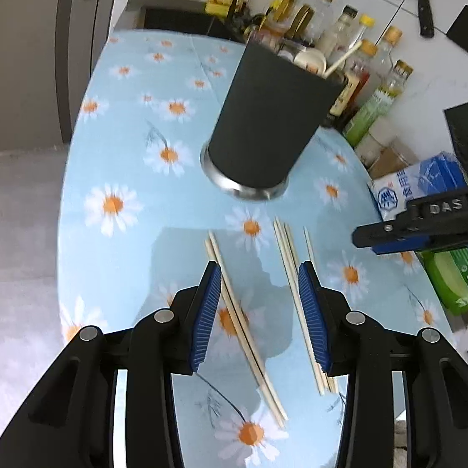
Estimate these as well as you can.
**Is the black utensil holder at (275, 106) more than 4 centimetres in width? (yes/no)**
yes

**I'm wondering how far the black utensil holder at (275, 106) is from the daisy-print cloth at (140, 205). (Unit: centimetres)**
16.3 centimetres

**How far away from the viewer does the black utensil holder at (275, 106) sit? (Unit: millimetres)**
217 millimetres

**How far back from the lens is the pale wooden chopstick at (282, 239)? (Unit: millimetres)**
284 millimetres

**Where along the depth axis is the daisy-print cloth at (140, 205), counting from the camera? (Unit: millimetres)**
241 millimetres

